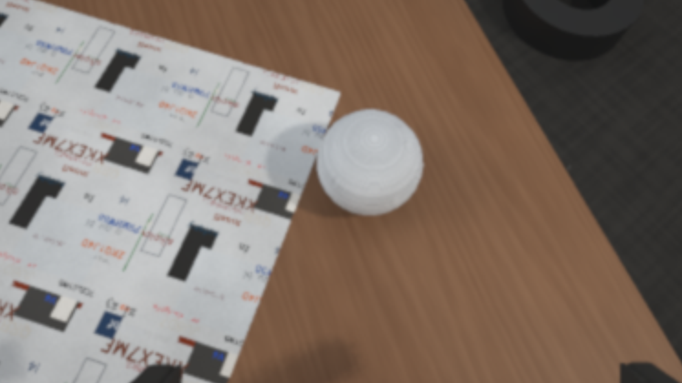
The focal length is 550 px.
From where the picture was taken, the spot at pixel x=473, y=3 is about 266 mm away.
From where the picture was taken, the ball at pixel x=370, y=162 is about 188 mm away.
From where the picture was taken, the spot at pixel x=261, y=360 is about 200 mm away.
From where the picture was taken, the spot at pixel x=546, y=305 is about 210 mm away.
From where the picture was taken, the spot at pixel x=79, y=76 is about 241 mm away.
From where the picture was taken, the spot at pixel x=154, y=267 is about 211 mm away.
